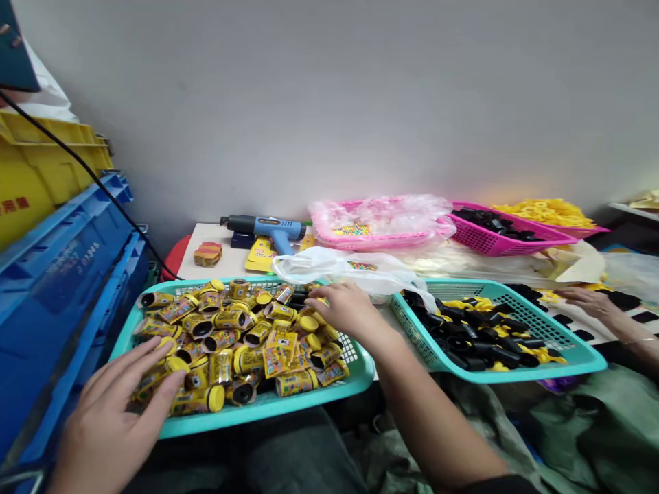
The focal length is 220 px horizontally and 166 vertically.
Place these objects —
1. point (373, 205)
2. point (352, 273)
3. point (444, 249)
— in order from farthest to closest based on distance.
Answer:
point (373, 205) → point (444, 249) → point (352, 273)

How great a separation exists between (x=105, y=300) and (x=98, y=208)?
0.812ft

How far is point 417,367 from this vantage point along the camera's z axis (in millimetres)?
270

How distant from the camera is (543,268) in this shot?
2.806 feet

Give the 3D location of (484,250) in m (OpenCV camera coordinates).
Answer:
(0.427, 0.014, 0.690)

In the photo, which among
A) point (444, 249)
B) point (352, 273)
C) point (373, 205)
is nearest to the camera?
point (352, 273)

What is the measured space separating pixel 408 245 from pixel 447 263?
126 millimetres

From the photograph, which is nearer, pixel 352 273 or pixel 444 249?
pixel 352 273

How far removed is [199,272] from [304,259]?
27.0 cm

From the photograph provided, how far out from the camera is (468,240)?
2.355 ft

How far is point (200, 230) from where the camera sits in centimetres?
64.0

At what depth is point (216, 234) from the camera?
0.634 meters

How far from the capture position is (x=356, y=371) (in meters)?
0.335

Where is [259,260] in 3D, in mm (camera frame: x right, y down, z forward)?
(-187, 45, 547)

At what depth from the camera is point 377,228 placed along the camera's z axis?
756 mm

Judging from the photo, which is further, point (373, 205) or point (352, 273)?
point (373, 205)

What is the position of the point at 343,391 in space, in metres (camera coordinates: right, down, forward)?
(0.017, 0.252, 0.287)

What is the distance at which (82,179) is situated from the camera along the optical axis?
34.2 cm

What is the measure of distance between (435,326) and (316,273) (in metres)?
0.285

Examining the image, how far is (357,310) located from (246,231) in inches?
17.15

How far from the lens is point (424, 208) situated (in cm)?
70.2

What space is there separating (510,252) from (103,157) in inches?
40.50
